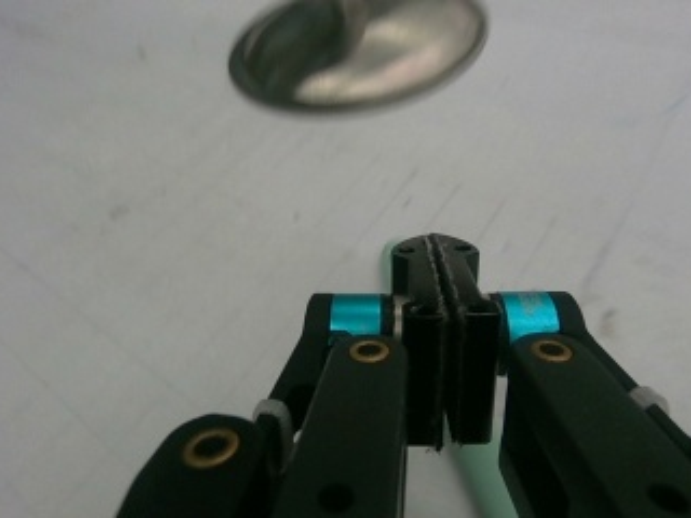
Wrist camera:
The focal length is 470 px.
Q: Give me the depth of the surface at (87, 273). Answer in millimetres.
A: 193 millimetres
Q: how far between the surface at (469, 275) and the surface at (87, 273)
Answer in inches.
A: 6.4 inches
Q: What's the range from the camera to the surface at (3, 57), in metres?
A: 0.337 metres
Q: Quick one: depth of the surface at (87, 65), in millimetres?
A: 306 millimetres
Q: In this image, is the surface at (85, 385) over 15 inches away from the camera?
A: no
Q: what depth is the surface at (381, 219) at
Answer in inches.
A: 7.1 inches
